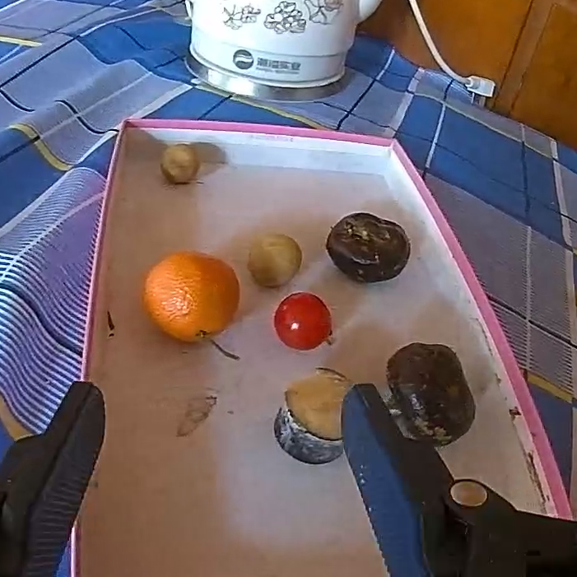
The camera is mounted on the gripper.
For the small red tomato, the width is 1.0 in.
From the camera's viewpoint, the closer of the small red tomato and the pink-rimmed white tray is the pink-rimmed white tray.
